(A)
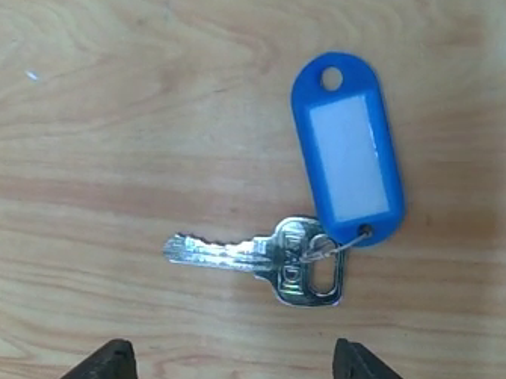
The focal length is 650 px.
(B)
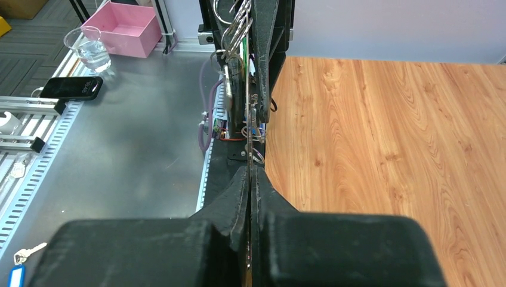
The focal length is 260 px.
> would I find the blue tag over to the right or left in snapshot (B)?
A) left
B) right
A)
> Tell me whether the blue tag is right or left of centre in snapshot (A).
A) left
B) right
B)
